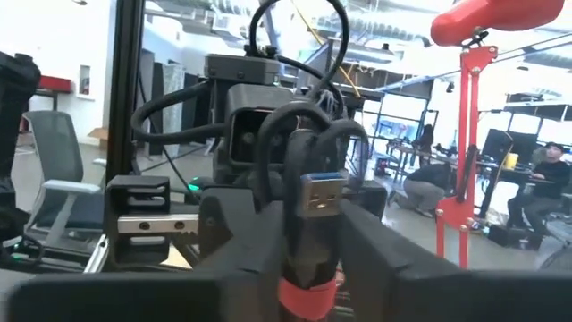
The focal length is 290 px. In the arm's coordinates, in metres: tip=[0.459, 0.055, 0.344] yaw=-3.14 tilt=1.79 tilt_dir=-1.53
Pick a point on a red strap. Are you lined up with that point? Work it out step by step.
Red strap: at (307, 295)
Going straight down, the gripper lands at: (304, 245)
Gap right in the image ~ 0.006 m
Gap up in the image ~ 0.006 m (measured parallel to the ground, though from here the point appears below the landing spot)
Image right, in the arm's axes = (cos(yaw), sin(yaw)) = (cos(-3.14), sin(-3.14)) = (-1.000, -0.002)
Image up, in the arm's axes = (-sin(yaw), cos(yaw)) = (0.002, -1.000)
Move = gap right * image right + gap up * image up = 0.006 * (-1.000, -0.002) + 0.006 * (0.002, -1.000) = (-0.006, -0.006) m
New position = tip + move = (0.459, 0.055) + (-0.006, -0.006) = (0.453, 0.049) m
Length of the move = sqrt((-0.006)**2 + (-0.006)**2) = 0.008 m
Lined up (within 0.02 m)? 0.008 < 0.02, so yes
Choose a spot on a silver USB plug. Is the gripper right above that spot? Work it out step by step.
Silver USB plug: at (323, 199)
Going straight down, the gripper lands at: (304, 245)
Gap right in the image ~ 0.002 m
Gap up in the image ~ -0.006 m (measured parallel to the ground, though from here the point appears above the landing spot)
Image right, in the arm's axes = (cos(yaw), sin(yaw)) = (cos(-3.14), sin(-3.14)) = (-1.000, -0.002)
Image up, in the arm's axes = (-sin(yaw), cos(yaw)) = (0.002, -1.000)
Move = gap right * image right + gap up * image up = 0.002 * (-1.000, -0.002) + (-0.006) * (0.002, -1.000) = (-0.002, 0.006) m
New position = tip + move = (0.459, 0.055) + (-0.002, 0.006) = (0.457, 0.061) m
Length of the move = sqrt((-0.002)**2 + 0.006**2) = 0.006 m
Lined up (within 0.02 m)? 0.006 < 0.02, so yes
